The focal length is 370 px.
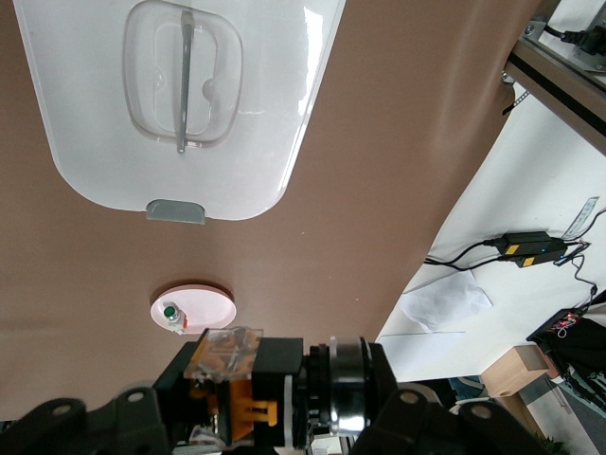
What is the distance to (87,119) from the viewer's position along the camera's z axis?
326 mm

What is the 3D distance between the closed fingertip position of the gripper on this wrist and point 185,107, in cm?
26.1

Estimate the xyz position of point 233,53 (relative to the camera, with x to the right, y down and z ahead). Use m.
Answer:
(-0.061, -0.149, 0.307)

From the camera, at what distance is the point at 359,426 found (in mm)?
123

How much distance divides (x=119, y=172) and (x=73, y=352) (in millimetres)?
740

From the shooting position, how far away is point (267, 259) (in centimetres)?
74.7

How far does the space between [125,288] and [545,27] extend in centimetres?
83.5

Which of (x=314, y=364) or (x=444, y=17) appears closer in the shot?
(x=314, y=364)

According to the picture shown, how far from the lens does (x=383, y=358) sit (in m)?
0.14

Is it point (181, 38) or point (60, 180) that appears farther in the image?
point (60, 180)

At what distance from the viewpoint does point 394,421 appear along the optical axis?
0.319 feet

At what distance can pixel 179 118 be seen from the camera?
1.113 ft

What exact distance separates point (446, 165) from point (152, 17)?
19.93 inches

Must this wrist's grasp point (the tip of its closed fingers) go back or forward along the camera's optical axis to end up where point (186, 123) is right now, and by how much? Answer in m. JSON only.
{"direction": "forward", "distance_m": 0.178}

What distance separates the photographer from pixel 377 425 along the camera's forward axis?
3.66 inches

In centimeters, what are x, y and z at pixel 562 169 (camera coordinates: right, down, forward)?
(48.7, -11.8, 68.9)

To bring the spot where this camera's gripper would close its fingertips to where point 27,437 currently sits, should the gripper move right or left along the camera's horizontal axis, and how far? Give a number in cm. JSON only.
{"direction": "left", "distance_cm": 6.0}

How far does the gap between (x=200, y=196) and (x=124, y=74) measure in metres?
0.14

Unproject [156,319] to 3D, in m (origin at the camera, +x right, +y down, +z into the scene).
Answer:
(-0.340, 0.201, 0.832)

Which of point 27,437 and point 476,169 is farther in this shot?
point 476,169

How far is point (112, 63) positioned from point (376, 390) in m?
0.32

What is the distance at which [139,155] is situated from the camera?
361mm

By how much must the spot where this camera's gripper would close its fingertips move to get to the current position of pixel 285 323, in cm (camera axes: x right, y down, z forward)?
(-4.3, 17.4, 77.9)

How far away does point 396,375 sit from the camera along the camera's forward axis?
1.35 meters

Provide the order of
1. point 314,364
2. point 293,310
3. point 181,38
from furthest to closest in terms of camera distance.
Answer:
point 293,310, point 181,38, point 314,364

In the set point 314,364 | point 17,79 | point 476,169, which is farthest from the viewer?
point 476,169

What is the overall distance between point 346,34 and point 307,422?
1.491ft
